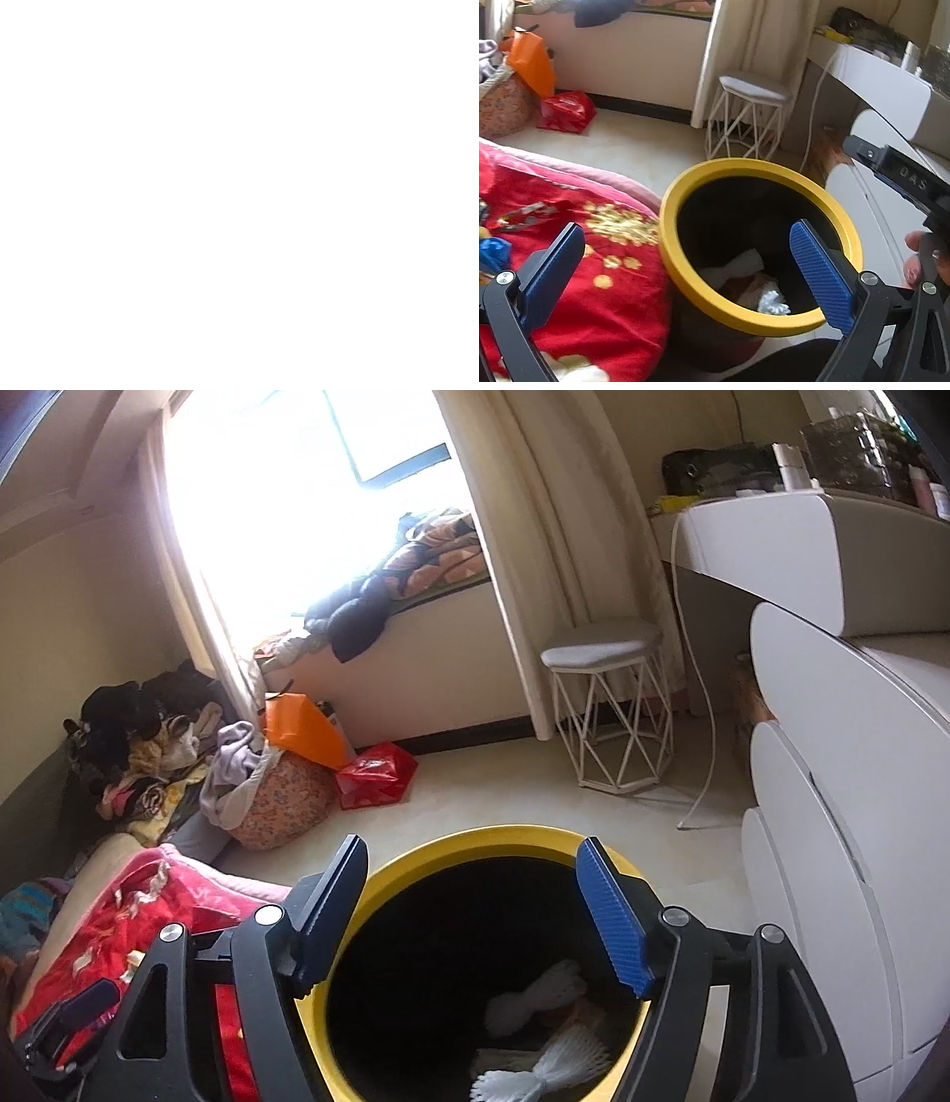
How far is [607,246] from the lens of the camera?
0.249 m

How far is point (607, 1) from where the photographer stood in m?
0.956

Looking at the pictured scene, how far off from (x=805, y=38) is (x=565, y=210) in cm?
129.7

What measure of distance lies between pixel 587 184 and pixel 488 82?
3.871 feet

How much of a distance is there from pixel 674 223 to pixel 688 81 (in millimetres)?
1251

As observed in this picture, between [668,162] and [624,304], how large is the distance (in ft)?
3.435

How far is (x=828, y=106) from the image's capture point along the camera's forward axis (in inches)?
50.58

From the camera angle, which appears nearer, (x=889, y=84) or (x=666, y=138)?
(x=889, y=84)

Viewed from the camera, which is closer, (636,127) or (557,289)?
(557,289)

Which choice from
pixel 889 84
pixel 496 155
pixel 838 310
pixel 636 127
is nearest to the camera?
pixel 838 310

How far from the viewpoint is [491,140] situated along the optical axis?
0.964 meters

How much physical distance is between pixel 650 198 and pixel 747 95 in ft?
2.456

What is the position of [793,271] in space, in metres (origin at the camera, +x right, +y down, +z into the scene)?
(0.139, 0.142, 0.414)

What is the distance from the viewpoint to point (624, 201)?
316mm

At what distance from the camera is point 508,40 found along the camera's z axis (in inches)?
34.74

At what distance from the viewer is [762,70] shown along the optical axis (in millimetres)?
1198

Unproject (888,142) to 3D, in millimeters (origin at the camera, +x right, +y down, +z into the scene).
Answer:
(453, -105, 533)

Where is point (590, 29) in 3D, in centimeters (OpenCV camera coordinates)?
(-70.0, -92.2, 111.0)

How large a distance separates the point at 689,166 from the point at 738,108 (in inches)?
14.70

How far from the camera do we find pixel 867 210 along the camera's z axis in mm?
591

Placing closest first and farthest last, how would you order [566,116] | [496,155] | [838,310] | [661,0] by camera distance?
[838,310] → [496,155] → [661,0] → [566,116]

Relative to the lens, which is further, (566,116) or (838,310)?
(566,116)

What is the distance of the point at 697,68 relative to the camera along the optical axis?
128.2cm
